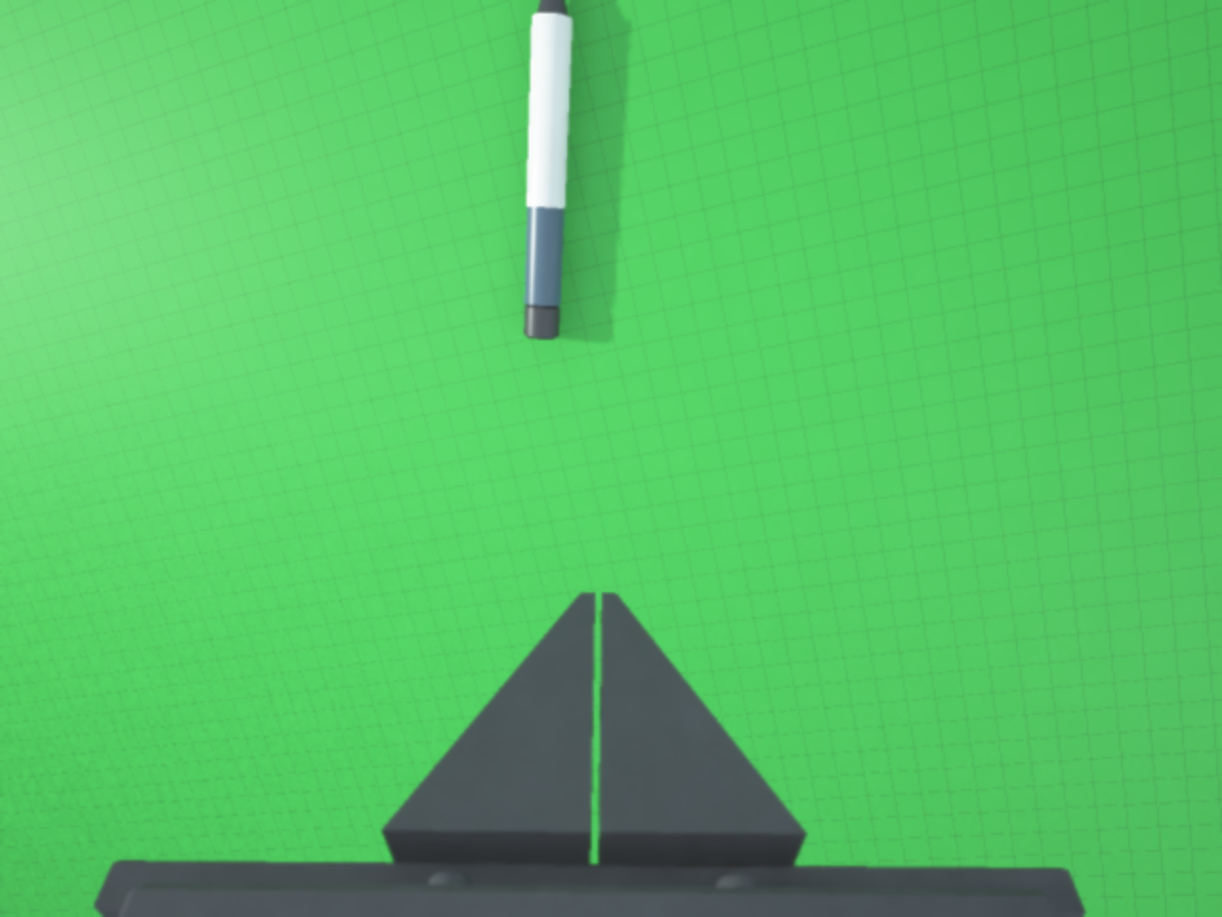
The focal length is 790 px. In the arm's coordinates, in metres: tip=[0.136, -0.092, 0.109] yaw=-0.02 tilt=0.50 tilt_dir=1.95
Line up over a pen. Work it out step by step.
Pen: pixel (547, 169)
Going straight down, the gripper lands at: (675, 449)
Error right in the picture ≈ -0.038 m
Error up in the picture ≈ 0.080 m
Picture right, in the arm's axes = (cos(yaw), sin(yaw)) = (cos(-0.02), sin(-0.02)) = (1.000, -0.020)
Picture up, in the arm's axes = (-sin(yaw), cos(yaw)) = (0.020, 1.000)
Move = error right × picture right + error up × picture up = -0.038 × (1.000, -0.020) + 0.080 × (0.020, 1.000) = (-0.036, 0.081) m
Goal = tip + move = (0.136, -0.092) + (-0.036, 0.081) = (0.100, -0.011) m
Distance to move = √((-0.036)² + 0.081²) = 0.089 m
Lined up before the move (within 0.02 m)? 0.089 ≥ 0.02, so no
